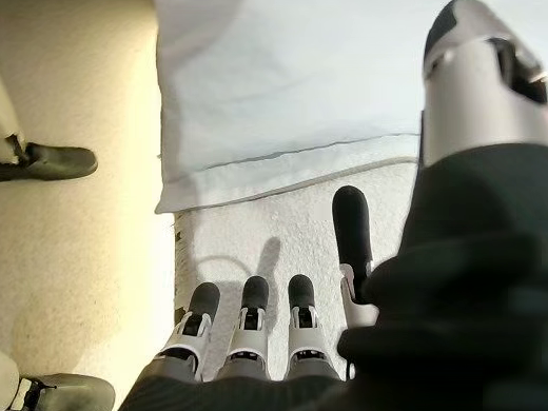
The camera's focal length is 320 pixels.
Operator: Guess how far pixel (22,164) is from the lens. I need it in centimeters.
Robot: 59.1 cm
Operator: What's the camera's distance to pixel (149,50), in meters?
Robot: 0.750 m
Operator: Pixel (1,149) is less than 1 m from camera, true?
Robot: Yes
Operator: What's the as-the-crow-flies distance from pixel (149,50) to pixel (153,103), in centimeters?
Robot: 14.6 cm
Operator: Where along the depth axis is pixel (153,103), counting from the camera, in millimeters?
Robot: 703 mm
